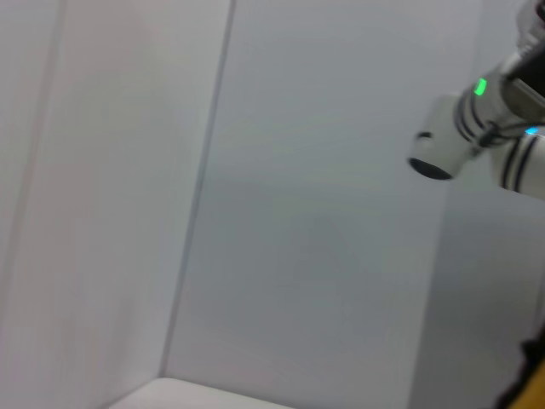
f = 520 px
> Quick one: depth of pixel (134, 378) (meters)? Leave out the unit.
0.713
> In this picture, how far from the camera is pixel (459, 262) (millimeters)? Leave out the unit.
767
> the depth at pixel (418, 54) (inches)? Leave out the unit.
30.4
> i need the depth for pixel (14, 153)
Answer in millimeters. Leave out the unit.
452
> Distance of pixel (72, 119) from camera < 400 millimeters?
no
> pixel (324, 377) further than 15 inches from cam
yes
